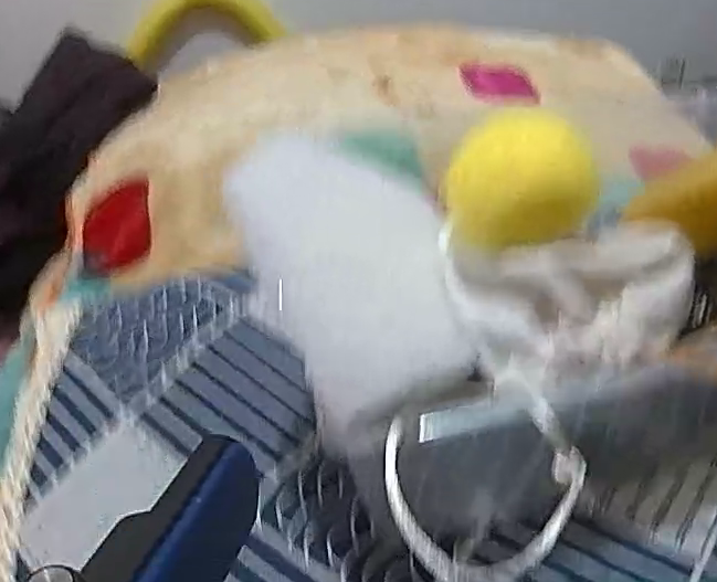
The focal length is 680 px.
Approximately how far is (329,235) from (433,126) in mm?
512

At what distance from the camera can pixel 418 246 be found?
21.1cm

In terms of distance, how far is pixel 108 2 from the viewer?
139.2 centimetres

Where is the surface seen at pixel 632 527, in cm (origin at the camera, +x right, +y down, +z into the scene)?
(9.3, 8.6, 21.7)

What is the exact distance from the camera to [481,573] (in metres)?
0.214

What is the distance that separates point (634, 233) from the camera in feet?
0.627

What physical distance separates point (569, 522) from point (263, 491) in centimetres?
11.2

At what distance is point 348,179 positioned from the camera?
20.4cm

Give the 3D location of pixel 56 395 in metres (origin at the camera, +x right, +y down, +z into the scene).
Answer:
(-0.141, 0.048, 0.290)

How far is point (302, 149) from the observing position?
19.2 centimetres

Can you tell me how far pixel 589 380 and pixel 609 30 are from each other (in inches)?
68.23

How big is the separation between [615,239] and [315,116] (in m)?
0.485

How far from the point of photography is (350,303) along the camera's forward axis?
0.181 metres

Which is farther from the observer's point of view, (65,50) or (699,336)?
(65,50)

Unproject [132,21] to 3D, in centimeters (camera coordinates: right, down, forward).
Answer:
(-55.3, -59.9, 143.2)

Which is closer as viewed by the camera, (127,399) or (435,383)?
(435,383)

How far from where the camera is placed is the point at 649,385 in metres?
0.179

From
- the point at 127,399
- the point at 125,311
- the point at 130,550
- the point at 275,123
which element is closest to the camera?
the point at 130,550

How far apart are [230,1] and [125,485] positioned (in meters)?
1.391

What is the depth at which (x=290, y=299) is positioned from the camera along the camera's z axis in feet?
0.595

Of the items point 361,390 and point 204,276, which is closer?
point 361,390

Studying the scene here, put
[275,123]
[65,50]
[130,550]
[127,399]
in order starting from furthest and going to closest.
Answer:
[65,50], [275,123], [127,399], [130,550]

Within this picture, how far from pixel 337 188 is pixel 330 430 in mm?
69
